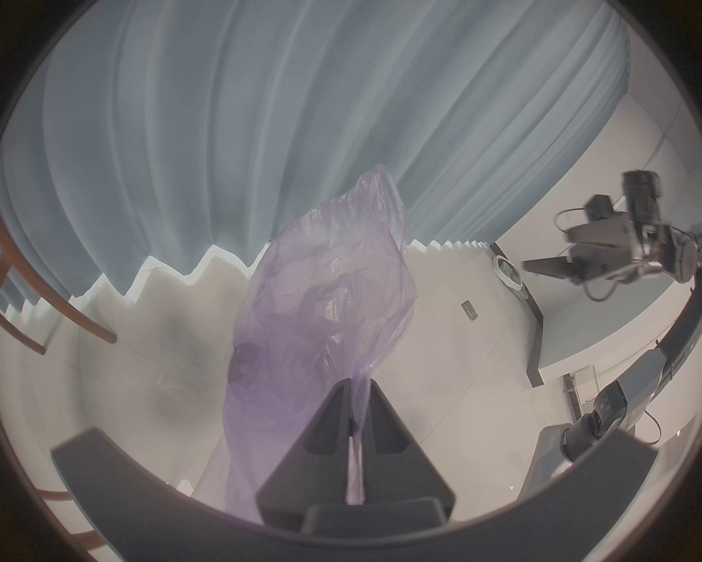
### Looking at this photo, what's the depth of pixel (x=491, y=416)?
64.6 cm

### For my depth test, please say which of pixel (x=340, y=165) and pixel (x=478, y=184) is the farther object.
pixel (x=478, y=184)

### Work out how far pixel (x=508, y=319) is from the camera's viewpoint.
117.6 cm

### What is the distance between the camera and pixel (x=207, y=276)?
48.2 cm

### From this vantage point, how far off is pixel (x=206, y=315)?
43.0 cm

### How far back from the lens is pixel (x=192, y=197)?
32.7 cm

